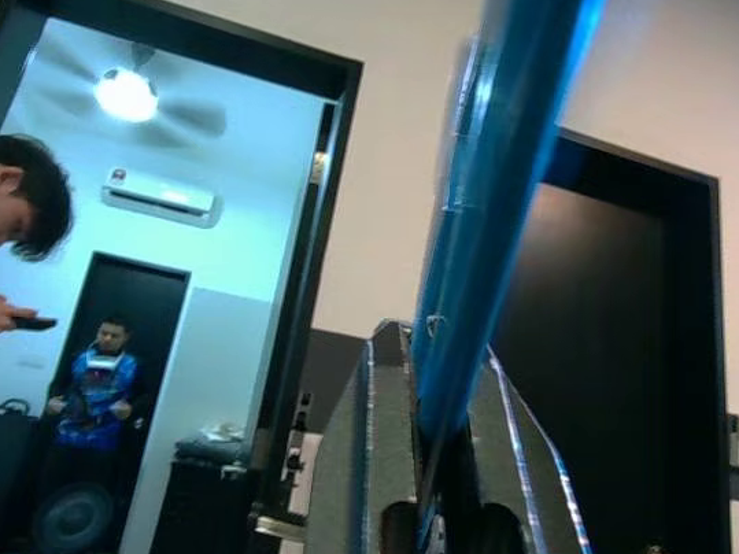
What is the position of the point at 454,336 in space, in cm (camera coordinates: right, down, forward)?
(1.0, 0.7, 6.7)

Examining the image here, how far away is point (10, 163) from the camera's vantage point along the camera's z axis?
99.5 centimetres

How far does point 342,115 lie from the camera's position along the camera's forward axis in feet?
4.382

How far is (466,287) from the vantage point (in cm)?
6.3

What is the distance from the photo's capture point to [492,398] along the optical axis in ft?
0.260

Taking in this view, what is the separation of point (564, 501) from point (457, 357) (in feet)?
0.071

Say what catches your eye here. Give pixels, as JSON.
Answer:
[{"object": "dark door", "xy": [620, 387]}, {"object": "ceiling lamp", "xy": [128, 93]}, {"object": "blue hanger", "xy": [510, 154]}, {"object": "black-framed doorway", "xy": [159, 277]}, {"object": "wall air conditioner", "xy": [159, 192]}]

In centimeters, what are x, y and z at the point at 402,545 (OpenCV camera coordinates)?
(0.4, 3.1, 6.6)

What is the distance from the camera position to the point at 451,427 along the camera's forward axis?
0.075 m

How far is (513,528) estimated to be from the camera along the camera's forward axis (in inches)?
2.60

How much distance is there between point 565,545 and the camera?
0.063 metres

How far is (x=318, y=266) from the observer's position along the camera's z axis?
48.89 inches
